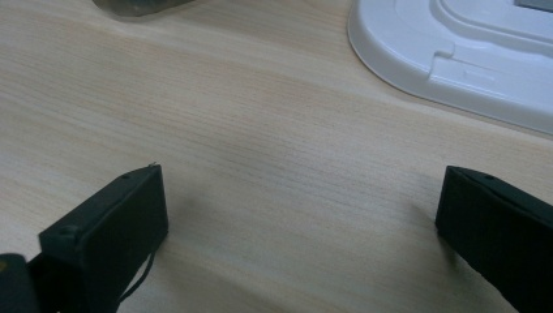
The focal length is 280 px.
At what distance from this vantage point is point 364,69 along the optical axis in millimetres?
130

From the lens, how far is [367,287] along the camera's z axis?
0.088 meters

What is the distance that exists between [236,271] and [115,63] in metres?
0.110

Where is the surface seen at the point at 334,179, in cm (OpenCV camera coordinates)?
(2.2, 0.9, 10.5)

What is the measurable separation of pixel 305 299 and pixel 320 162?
0.047m

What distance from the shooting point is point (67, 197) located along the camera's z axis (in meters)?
0.101

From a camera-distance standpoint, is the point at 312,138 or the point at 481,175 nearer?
the point at 481,175

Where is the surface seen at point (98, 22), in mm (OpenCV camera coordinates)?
(-91, -68, 144)

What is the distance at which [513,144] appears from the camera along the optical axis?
112mm

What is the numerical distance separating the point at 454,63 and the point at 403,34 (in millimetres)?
24

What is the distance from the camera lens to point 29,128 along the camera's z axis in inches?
4.51

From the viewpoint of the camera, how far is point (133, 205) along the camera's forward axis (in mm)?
65

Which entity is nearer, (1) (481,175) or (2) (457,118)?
(1) (481,175)

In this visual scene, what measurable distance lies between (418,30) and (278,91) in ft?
0.220

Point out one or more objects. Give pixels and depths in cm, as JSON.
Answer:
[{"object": "lid", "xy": [458, 59], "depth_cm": 11.9}]

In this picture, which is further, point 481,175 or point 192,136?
point 192,136

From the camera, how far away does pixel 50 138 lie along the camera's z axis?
0.112 metres

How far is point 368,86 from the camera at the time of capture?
0.411 ft
